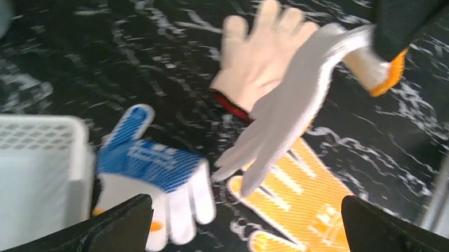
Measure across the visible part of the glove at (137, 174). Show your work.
Actual size ≈ 15.2 cm
Opposite edges: (105, 143), (195, 230)
Size in the image = √((195 − 105)² + (230 − 143)²) = 125 px
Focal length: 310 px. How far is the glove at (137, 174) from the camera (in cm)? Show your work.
Depth = focal length × actual size ÷ size in the image = 310 × 15.2 ÷ 125 = 37.7 cm
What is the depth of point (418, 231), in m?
0.098
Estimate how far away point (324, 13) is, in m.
0.509
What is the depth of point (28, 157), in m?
0.357
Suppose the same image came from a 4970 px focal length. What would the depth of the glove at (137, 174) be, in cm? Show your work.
Depth = focal length × actual size ÷ size in the image = 4970 × 15.2 ÷ 125 = 604.4 cm
